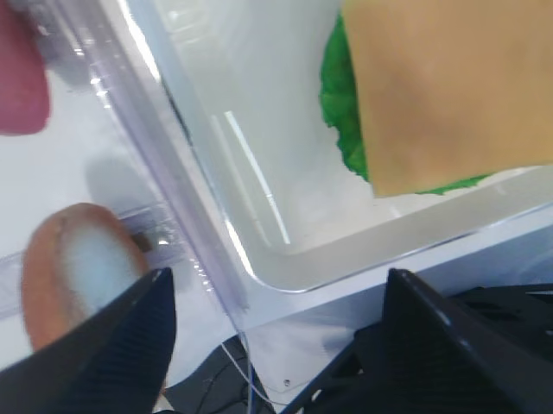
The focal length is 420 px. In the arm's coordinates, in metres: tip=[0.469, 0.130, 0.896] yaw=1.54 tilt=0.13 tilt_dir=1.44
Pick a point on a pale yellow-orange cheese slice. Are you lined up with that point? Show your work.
Pale yellow-orange cheese slice: pixel (454, 73)
Where the gripper would land: (250, 160)
Gap right in the image: about 0.083 m
Gap up in the image: about 0.049 m
Image right, in the arm's axes = (cos(yaw), sin(yaw)) = (cos(1.54), sin(1.54)) = (0.031, 1.000)
Image up, in the arm's axes = (-sin(yaw), cos(yaw)) = (-1.000, 0.031)
Move = gap right * image right + gap up * image up = 0.083 * (0.031, 1.000) + 0.049 * (-1.000, 0.031) = (-0.046, 0.085) m
New position = tip + move = (0.469, 0.130) + (-0.046, 0.085) = (0.423, 0.215) m
Distance to move = sqrt((-0.046)^2 + 0.085^2) = 0.097 m
Lined up (within 0.02 m)? 0.097 >= 0.02, so no
